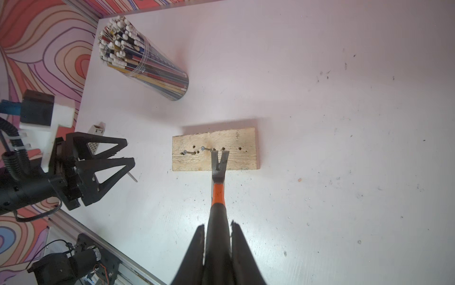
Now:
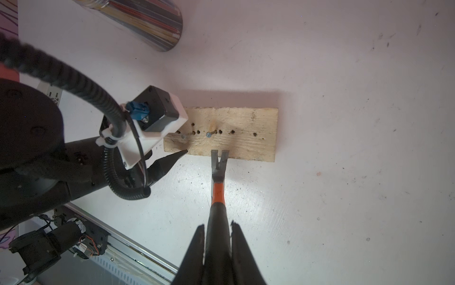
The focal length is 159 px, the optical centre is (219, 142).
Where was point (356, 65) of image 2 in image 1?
[309, 93]
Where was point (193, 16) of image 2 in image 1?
[195, 76]
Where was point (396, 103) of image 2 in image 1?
[345, 116]
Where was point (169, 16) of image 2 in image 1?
[179, 77]
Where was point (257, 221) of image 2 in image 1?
[253, 233]
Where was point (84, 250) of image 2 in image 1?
[95, 282]
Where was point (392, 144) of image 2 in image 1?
[352, 147]
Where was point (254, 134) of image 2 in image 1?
[239, 148]
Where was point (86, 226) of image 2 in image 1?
[101, 254]
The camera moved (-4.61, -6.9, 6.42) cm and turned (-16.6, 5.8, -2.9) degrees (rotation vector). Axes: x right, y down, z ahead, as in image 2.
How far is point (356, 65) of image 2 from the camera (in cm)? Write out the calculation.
Same point in image 1: (309, 93)
Lens distortion: small, but non-square pixels can throw off triangulation
Depth ≈ 23.5 cm
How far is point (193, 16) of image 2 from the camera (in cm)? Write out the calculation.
Same point in image 1: (195, 76)
Lens distortion: small, but non-square pixels can throw off triangulation
Depth ≈ 29.0 cm
